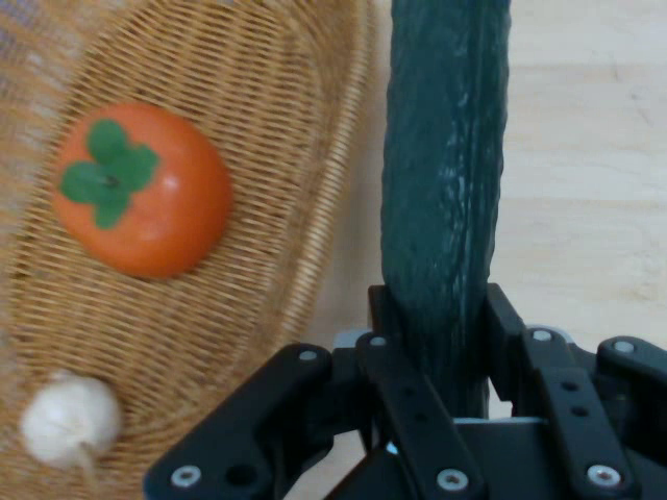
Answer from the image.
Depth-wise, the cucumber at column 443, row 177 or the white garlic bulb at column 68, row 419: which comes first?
The cucumber.
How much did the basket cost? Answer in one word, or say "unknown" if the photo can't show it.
Unknown
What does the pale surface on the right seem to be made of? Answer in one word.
Wood
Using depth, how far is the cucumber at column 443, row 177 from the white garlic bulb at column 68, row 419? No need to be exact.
roughly 24 cm
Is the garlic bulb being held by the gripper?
No, the garlic bulb isn't in the gripper.
